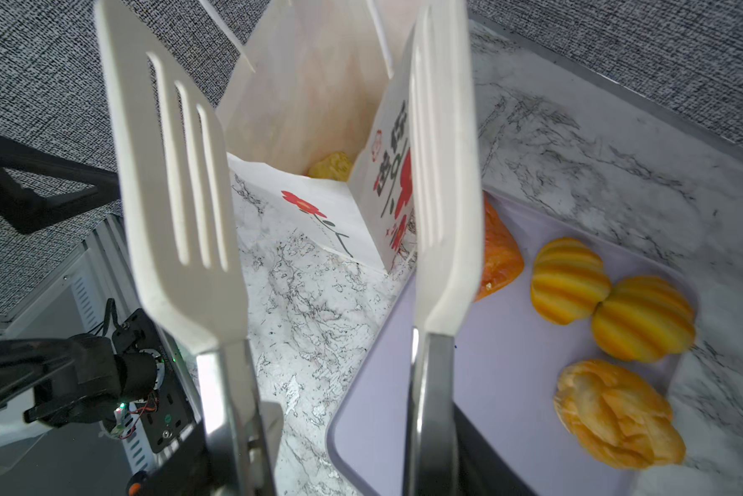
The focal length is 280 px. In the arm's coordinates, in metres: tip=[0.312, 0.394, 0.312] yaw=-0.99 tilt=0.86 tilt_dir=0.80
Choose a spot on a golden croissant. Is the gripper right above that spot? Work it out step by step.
Golden croissant: at (612, 409)
Going straight down, the gripper lands at: (389, 360)
Error right in the image ~ 0.203 m
Error up in the image ~ -0.037 m
Image right, in the arm's axes = (cos(yaw), sin(yaw)) = (cos(-0.99), sin(-0.99)) = (0.549, -0.836)
Image up, in the arm's axes = (-sin(yaw), cos(yaw)) = (0.836, 0.549)
Move = error right * image right + error up * image up = 0.203 * (0.549, -0.836) + (-0.037) * (0.836, 0.549) = (0.081, -0.190) m
New position = tip + move = (0.312, 0.394) + (0.081, -0.190) = (0.393, 0.204) m
Distance to move = sqrt(0.081**2 + (-0.190)**2) = 0.207 m
Lined up (within 0.02 m)? 0.207 >= 0.02, so no
